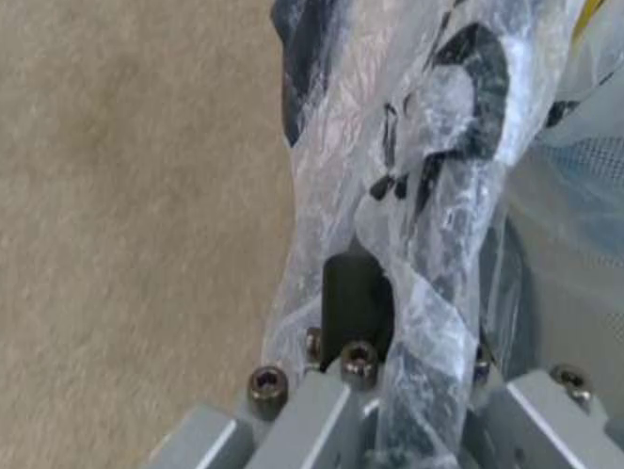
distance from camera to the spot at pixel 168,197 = 0.415 m
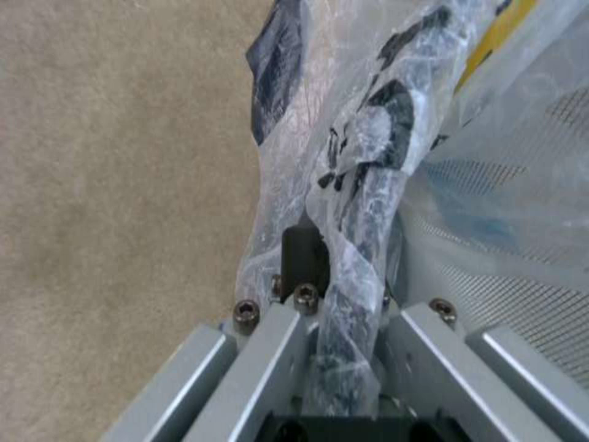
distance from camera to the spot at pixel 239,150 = 0.470 m
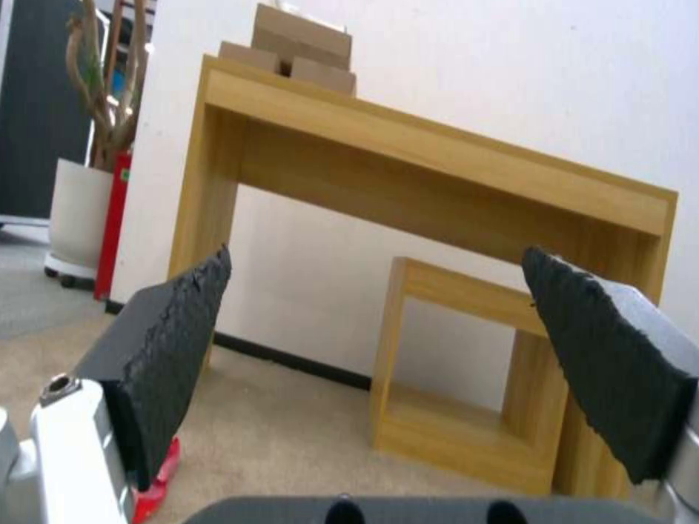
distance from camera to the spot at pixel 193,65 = 1.639 m
